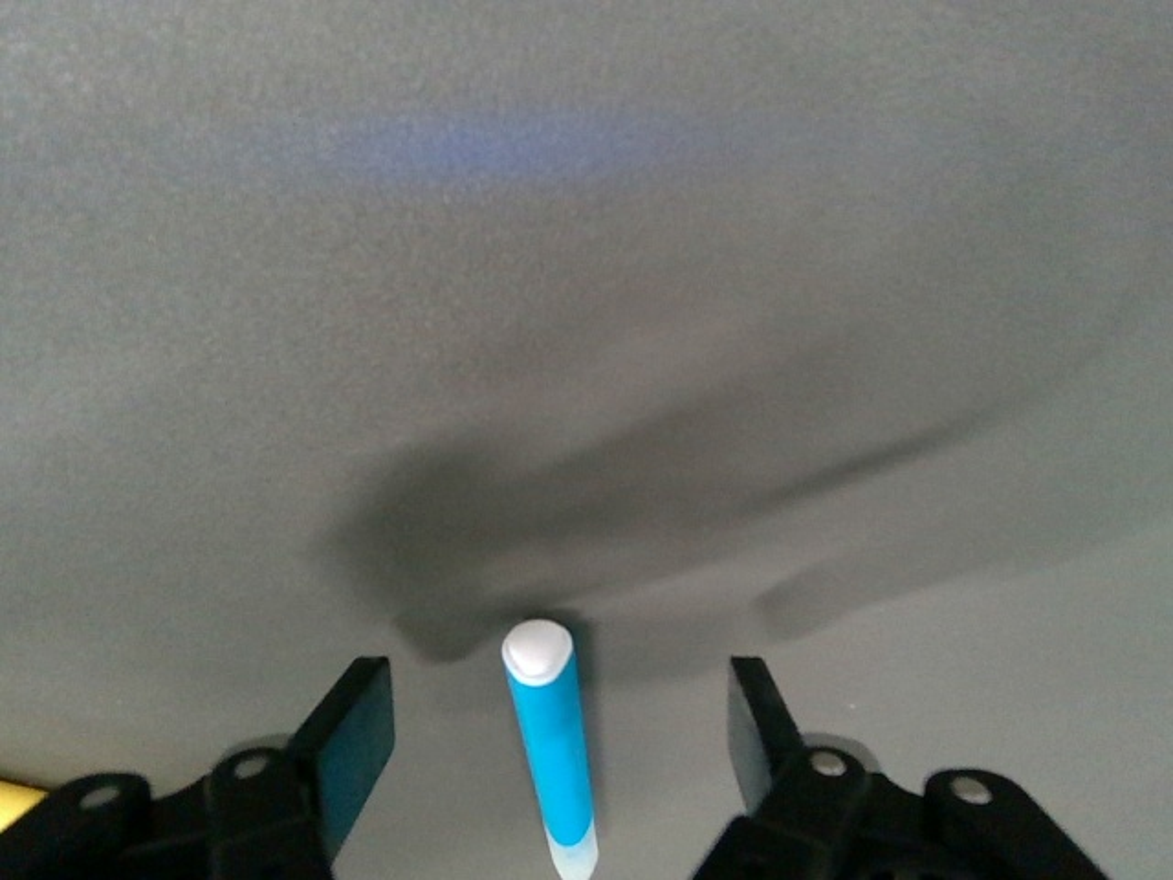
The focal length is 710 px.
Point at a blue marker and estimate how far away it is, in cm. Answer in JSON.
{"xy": [548, 759], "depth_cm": 17.0}
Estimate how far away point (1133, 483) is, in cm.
14.0
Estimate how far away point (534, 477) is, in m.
0.126
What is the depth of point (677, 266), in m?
0.101
